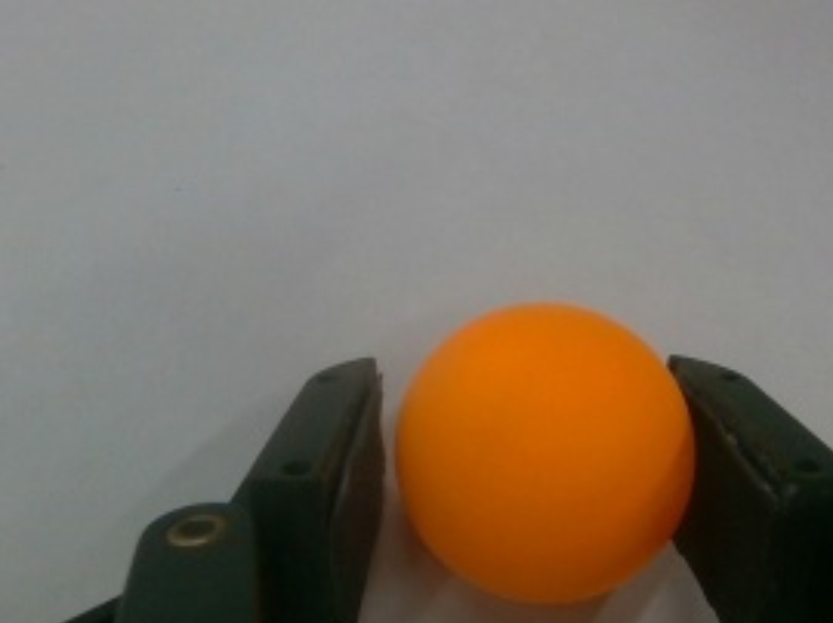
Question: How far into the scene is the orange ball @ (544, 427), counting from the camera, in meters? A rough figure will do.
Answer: 0.07 meters.

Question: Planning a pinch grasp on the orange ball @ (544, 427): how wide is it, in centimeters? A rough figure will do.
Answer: 3 centimeters.

